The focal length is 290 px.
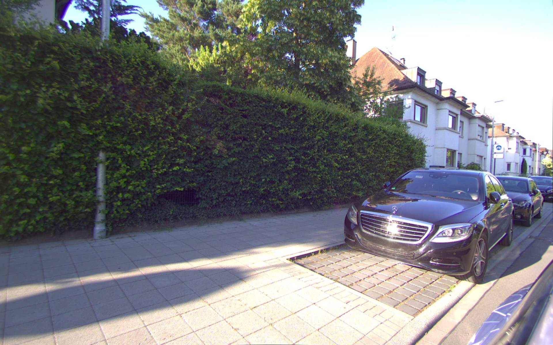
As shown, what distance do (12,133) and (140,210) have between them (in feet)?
6.90

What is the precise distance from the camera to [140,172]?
5065mm

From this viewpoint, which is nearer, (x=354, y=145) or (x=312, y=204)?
(x=312, y=204)

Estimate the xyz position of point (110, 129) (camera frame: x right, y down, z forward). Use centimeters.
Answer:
(-267, -63, 470)

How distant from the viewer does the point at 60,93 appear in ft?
13.7

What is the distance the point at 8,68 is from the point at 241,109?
3.92 m

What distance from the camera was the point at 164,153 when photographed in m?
5.30

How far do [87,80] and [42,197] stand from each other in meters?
1.81

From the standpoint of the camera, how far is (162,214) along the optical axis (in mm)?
5439

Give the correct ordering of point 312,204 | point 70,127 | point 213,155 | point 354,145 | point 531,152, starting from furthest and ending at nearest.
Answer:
1. point 531,152
2. point 354,145
3. point 312,204
4. point 213,155
5. point 70,127

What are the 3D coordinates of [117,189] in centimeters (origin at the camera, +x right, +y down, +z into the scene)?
(-264, 34, 487)

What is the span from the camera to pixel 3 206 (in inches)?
154

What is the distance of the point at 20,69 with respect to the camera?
3806 mm

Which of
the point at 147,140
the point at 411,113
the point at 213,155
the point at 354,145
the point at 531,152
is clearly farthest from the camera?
the point at 531,152

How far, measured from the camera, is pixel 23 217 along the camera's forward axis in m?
4.11

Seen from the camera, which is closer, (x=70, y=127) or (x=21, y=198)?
(x=21, y=198)

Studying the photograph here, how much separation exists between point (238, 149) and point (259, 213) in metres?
1.81

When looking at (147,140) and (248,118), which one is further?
(248,118)

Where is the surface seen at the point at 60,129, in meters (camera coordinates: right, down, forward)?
(-3.15, -0.56, 4.23)

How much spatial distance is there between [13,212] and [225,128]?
3.68 m

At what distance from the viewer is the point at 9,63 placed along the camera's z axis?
373cm

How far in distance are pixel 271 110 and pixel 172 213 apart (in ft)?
10.4

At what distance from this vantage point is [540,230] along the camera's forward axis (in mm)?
7816
